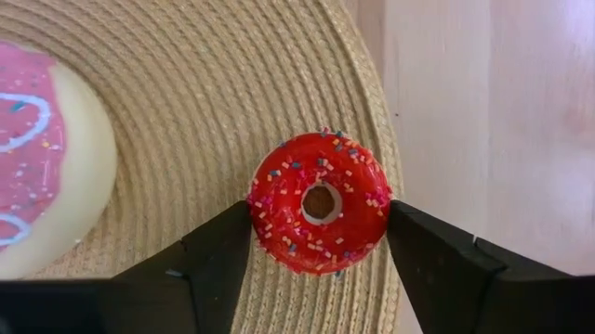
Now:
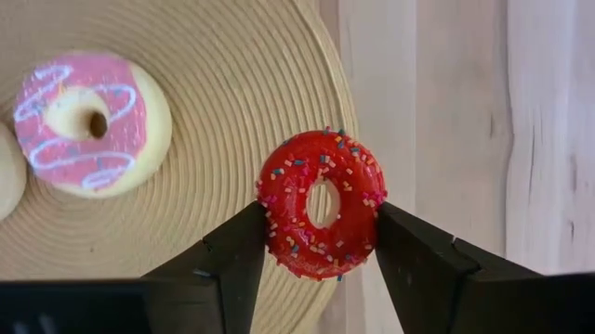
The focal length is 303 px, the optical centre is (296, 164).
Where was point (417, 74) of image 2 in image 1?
[492, 121]
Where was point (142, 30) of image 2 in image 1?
[91, 21]
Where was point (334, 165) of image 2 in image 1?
moved
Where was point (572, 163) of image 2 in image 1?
out of view
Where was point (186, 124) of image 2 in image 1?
[140, 168]
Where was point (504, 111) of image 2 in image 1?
out of view
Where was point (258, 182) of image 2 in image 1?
moved
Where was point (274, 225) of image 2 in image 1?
moved
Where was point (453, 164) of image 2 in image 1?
[541, 255]
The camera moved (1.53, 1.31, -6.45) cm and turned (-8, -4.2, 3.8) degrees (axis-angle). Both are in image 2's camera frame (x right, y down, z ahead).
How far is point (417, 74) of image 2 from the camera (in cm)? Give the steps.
In image 1: (492, 121)
Lens distortion: small
Without the rotation = (492, 121) rotated by (8, 4.2, -3.8) degrees = (528, 58)
Parallax in x = 528 - 417 = 111 px
Pixels from centre = 528 - 296 = 232 px
Depth = (focal length · move right - pixels from centre · move ahead) / parallax = (303 · 1.53 - 232 · (-6.45)) / 111 = (463.59 - (-1496.4)) / 111 = 1959.99 / 111 = 17.7 cm
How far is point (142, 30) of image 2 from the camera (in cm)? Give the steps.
In image 1: (91, 21)
Lens distortion: small
Without the rotation = (91, 21) rotated by (8, 4.2, -3.8) degrees = (98, -12)
Parallax in x = 98 - 142 = -44 px
Pixels from centre = 98 - 296 = -198 px
Depth = (focal length · move right - pixels from centre · move ahead) / parallax = (303 · 1.53 - (-198) · (-6.45)) / (-44) = (463.59 - 1277.1) / (-44) = -813.51 / (-44) = 18.5 cm
